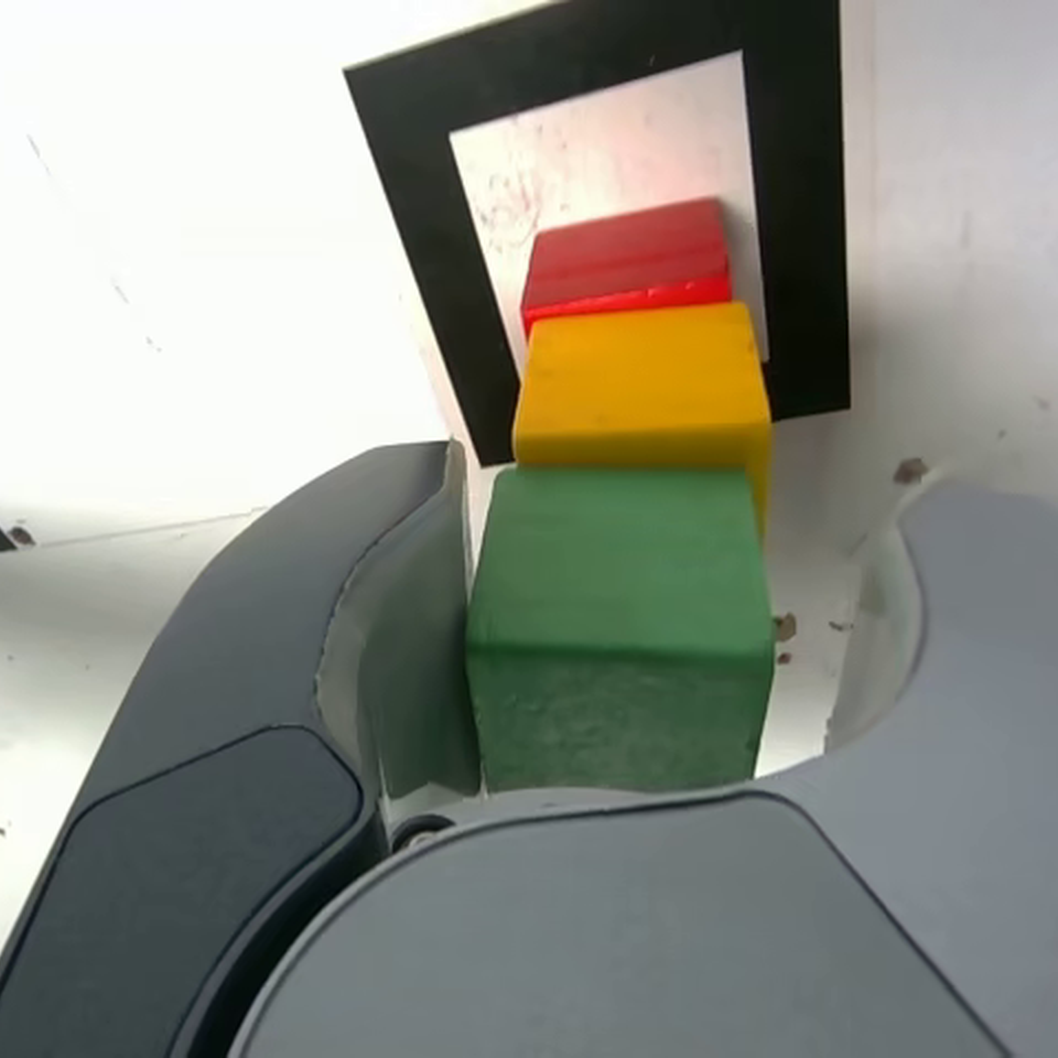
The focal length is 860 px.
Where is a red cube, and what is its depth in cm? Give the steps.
Location: (655, 258)
Opposite edges: (528, 280), (726, 248)
Apparent span = sqrt((726 - 528)**2 + (280 - 248)**2) = 201 px
Physical span ~ 4.0 cm
Depth = focal length * physical span / apparent span = 860 * 4.0 / 201 = 17.1 cm
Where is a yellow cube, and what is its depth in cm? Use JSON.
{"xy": [662, 386], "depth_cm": 14.0}
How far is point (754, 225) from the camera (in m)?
0.189
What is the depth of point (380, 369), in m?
0.228
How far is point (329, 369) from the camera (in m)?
0.230
